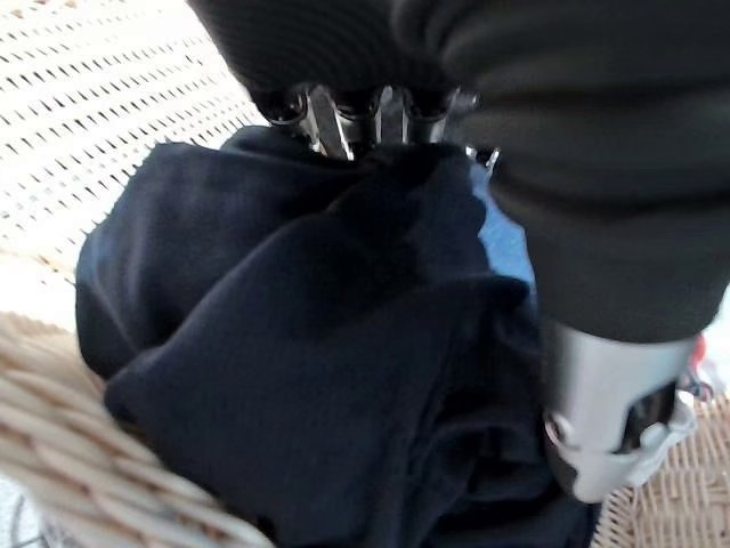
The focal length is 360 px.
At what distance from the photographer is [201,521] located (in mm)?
74

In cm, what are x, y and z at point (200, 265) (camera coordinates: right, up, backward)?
(-4.2, 0.7, -8.6)

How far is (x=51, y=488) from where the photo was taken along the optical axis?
66mm

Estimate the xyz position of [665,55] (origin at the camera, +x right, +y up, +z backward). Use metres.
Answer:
(0.032, 0.026, -0.039)

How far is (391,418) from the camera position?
3.24 inches

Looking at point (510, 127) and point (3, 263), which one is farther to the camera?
point (3, 263)

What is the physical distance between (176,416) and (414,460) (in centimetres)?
5.3

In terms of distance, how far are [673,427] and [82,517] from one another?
0.410ft

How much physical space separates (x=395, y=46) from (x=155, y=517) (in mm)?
102

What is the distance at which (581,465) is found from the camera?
0.292 feet

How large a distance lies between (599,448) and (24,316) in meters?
0.154

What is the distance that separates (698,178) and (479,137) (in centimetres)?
3.0

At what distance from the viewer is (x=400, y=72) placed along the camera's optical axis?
0.075 metres

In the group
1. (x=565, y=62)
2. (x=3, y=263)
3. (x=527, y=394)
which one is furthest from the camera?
(x=3, y=263)

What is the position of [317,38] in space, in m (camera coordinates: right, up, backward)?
(-0.010, 0.048, -0.067)

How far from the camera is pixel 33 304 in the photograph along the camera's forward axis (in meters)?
0.115

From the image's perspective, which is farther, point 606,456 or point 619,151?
point 606,456

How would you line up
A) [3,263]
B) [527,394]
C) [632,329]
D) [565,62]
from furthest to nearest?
[3,263] → [527,394] → [632,329] → [565,62]

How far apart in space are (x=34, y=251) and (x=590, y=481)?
217 millimetres

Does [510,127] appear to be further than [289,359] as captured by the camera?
No

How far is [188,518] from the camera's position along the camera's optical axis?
74 millimetres

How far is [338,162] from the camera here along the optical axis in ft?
0.358

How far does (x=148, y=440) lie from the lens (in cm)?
7.9
